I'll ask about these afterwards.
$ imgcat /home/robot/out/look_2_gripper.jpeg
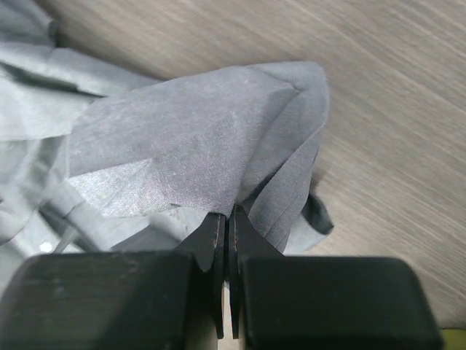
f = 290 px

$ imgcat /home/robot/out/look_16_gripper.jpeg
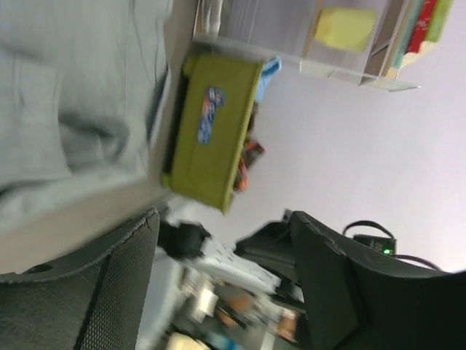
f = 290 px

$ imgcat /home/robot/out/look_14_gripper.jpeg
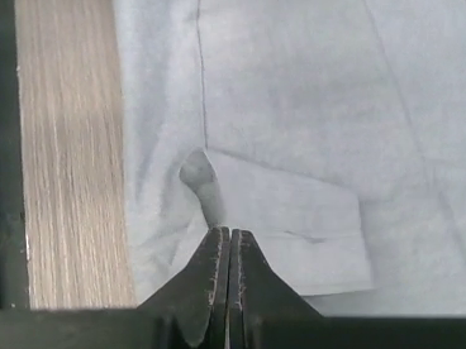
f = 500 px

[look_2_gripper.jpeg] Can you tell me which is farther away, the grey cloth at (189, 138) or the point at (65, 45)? The point at (65, 45)
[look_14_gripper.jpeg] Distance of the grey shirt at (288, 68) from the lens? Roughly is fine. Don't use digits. Forty-six centimetres
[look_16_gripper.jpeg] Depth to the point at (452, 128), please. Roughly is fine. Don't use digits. Seventy centimetres
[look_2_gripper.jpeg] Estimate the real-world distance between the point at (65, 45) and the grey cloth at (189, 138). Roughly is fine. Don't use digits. Twenty-one centimetres
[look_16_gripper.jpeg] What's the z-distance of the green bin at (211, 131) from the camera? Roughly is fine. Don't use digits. Sixty centimetres
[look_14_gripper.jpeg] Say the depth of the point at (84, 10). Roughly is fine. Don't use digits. Forty-eight centimetres
